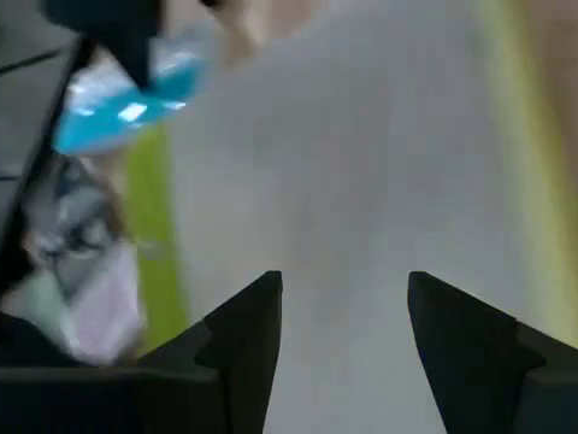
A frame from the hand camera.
How far off is the spot at pixel (29,113) from whoever took this picture? Answer: 96.9 in
For the log: distance between the spot at pixel (29,113) and the spot at pixel (304,150)? Answer: 108.7 in
the depth at the spot at pixel (304,150)? Answer: 10.9 in
When you look at this picture and think about how far things are from the camera, which would you say is nearer, the spot at pixel (424,298) or the spot at pixel (17,77)? Answer: the spot at pixel (424,298)
Distance from the spot at pixel (155,226) to the spot at pixel (424,298)? Answer: 10.8 in
From where this photo was taken, how far away is the spot at pixel (507,29)? Answer: 8.8 in
how about the spot at pixel (155,226), is it farther than 7 in from the camera Answer: yes
